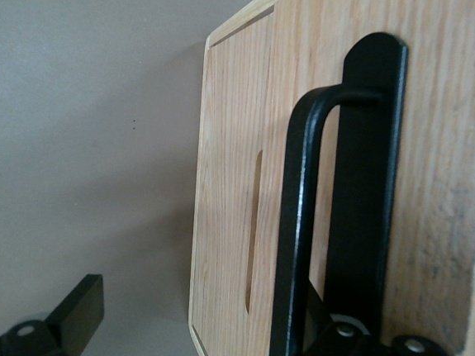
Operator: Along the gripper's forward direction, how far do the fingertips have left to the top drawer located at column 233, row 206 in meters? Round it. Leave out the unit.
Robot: 0.10
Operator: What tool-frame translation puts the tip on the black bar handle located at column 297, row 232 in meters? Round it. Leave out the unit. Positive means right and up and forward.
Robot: 0.04, 0.04, -0.05
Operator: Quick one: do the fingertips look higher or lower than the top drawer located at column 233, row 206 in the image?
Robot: lower
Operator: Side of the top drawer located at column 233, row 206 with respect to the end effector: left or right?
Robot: right
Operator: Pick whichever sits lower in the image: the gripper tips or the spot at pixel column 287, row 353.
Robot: the spot at pixel column 287, row 353
